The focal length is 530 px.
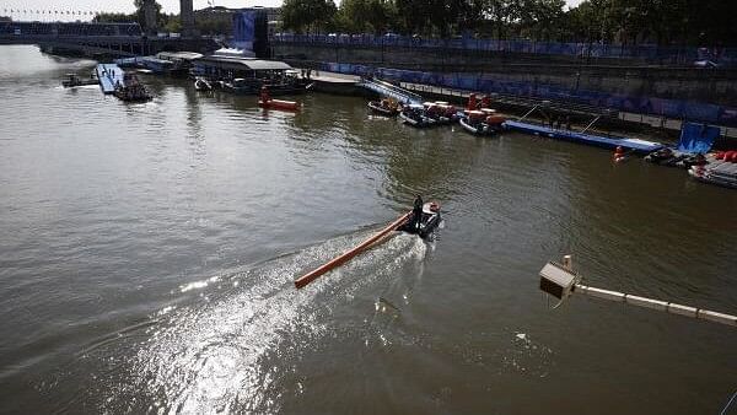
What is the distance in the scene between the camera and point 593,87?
56.0m

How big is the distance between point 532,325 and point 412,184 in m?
16.4

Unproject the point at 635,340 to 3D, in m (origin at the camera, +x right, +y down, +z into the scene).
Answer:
(8.81, 4.40, 17.38)

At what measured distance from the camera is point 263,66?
7088 centimetres

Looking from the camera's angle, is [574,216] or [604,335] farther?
[574,216]

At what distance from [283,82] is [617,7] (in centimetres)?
4167

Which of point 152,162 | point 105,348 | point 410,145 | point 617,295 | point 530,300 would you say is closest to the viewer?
point 617,295

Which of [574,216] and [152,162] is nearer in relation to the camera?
[574,216]

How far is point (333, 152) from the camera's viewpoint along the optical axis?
41.2 m

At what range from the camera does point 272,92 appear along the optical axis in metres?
68.8

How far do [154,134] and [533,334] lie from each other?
39362 mm

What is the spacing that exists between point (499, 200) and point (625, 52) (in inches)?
1491

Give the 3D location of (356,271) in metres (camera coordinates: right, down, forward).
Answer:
(-0.46, 2.54, 20.73)

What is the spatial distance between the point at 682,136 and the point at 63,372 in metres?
42.6

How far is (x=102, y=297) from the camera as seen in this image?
19094mm

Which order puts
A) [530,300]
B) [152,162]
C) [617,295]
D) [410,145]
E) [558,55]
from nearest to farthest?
[617,295] → [530,300] → [152,162] → [410,145] → [558,55]

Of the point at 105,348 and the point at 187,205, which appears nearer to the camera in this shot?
the point at 105,348

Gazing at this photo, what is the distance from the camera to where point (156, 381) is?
49.0 ft

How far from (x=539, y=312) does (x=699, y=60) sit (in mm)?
45645

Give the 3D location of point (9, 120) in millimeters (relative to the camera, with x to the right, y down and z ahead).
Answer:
(-34800, -8388, 51031)

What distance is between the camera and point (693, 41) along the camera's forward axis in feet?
205

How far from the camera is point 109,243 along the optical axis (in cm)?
2353

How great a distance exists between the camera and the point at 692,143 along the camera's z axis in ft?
131
